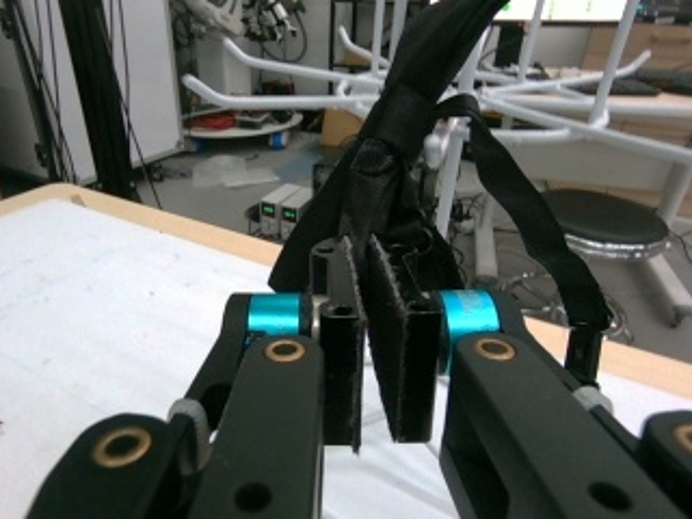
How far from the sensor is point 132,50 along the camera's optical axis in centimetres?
223.0

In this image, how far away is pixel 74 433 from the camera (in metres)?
0.277

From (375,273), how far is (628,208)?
4.267ft

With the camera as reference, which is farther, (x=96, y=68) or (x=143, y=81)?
(x=143, y=81)

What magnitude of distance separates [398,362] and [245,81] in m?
3.320

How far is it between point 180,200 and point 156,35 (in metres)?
0.897

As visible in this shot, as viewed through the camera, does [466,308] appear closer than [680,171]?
Yes

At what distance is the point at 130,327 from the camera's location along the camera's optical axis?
1.207ft

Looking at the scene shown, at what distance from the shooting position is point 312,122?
3.200 metres

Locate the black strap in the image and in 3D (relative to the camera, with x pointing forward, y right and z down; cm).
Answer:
[416, 98], at (11.8, 1.7, -4.0)

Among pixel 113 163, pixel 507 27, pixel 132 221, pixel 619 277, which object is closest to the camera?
pixel 132 221

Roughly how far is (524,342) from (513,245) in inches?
76.69

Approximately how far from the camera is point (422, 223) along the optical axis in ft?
0.426

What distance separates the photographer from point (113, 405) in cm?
29.8

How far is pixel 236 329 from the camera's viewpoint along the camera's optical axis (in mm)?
84

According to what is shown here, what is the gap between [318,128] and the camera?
3182 millimetres

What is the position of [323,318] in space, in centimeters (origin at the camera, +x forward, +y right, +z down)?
(8.2, -0.4, 1.0)

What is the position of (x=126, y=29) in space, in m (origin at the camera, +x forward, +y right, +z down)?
(2.163, -1.052, -1.104)
